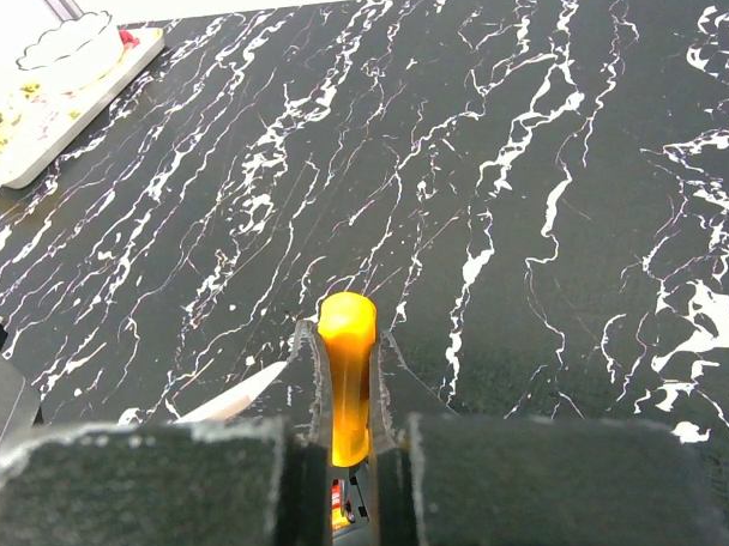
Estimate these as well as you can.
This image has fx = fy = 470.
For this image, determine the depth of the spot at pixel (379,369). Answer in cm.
11.0 centimetres

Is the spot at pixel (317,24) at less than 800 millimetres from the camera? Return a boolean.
true

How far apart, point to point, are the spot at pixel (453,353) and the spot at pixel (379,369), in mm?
162 millimetres

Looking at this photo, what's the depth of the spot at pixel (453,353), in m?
0.264 metres

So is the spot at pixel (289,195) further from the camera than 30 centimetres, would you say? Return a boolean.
true

